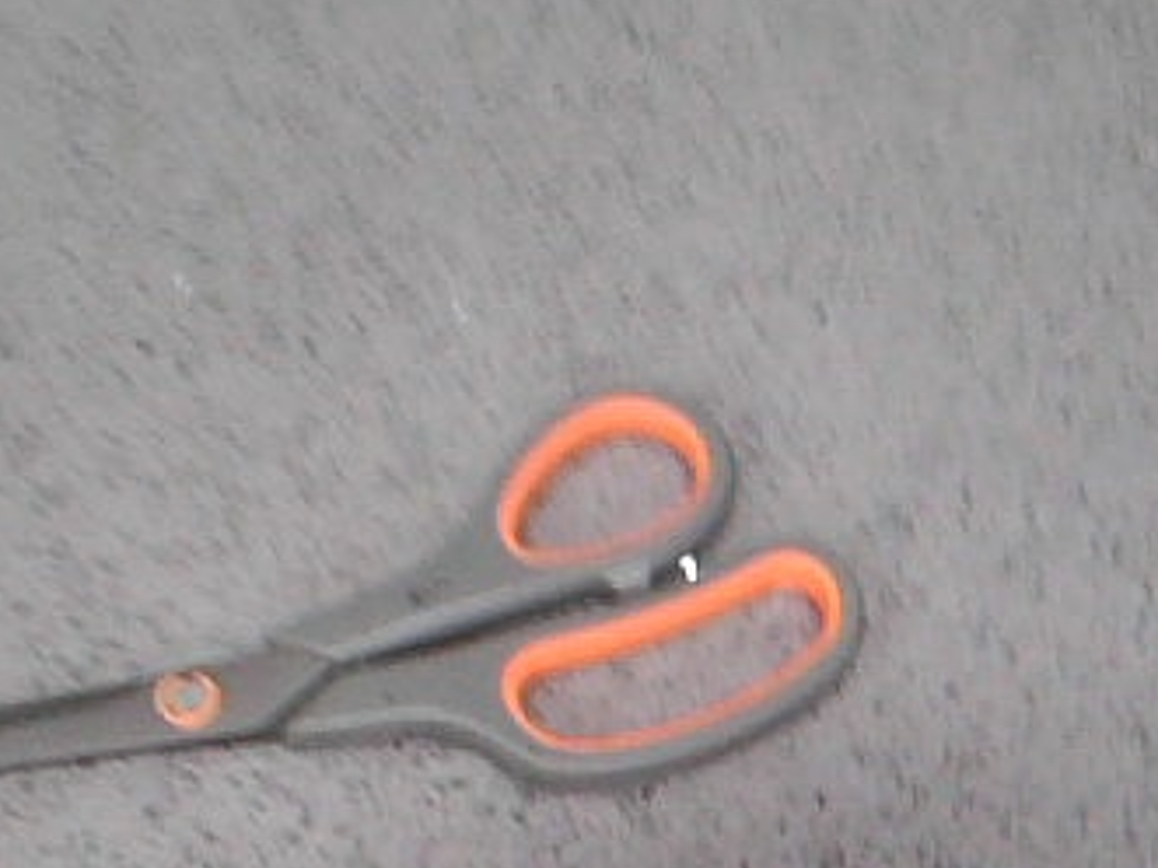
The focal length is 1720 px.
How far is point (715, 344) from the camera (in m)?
0.346
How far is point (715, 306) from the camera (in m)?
0.350
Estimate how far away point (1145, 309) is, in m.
0.353
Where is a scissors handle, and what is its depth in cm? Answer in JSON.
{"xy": [467, 694], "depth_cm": 30.2}
